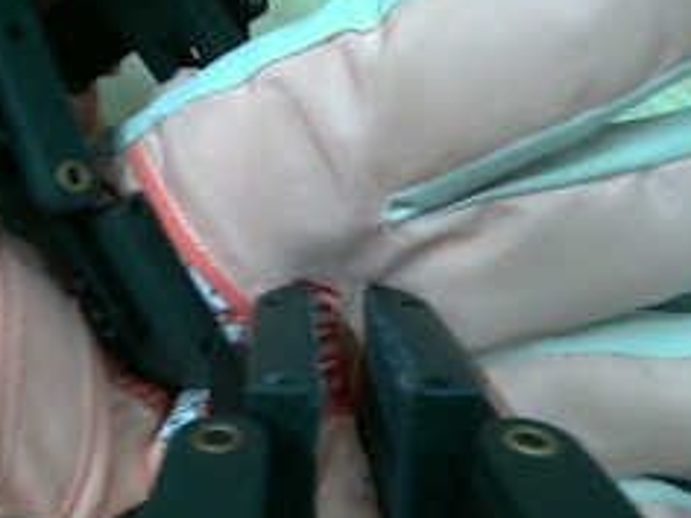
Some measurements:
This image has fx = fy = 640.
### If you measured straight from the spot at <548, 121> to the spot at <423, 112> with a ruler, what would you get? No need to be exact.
2 cm.

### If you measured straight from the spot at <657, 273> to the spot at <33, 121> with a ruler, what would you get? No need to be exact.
11 cm.

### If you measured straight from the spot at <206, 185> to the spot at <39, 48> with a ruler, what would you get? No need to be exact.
4 cm.

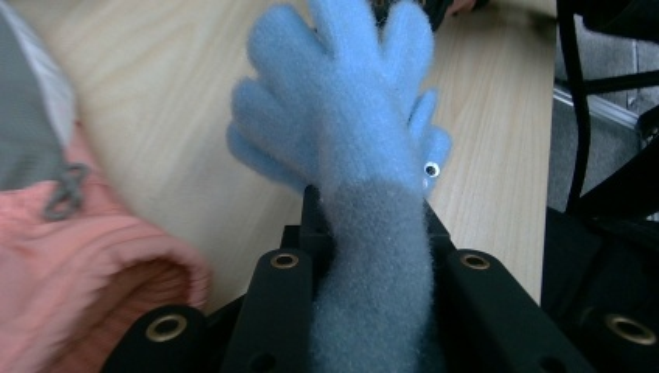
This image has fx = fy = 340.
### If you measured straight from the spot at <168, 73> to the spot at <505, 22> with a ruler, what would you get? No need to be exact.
25 cm.

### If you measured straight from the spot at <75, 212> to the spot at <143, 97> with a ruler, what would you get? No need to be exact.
9 cm.

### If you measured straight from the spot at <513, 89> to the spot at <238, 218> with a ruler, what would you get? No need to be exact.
20 cm.

